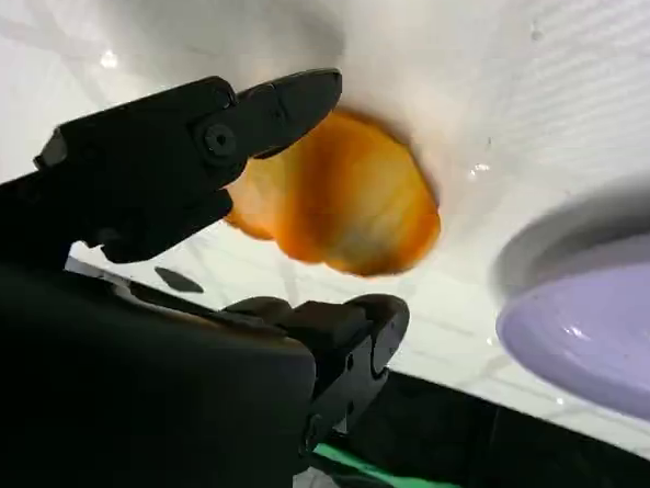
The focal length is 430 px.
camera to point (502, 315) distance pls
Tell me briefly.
Depth: 19.3 cm.
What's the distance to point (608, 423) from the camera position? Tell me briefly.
Somewhere near 36.6 cm.
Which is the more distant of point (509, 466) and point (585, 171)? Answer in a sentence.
Point (509, 466) is deeper.
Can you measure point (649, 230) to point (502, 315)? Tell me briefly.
Around 6.5 cm, point to point.
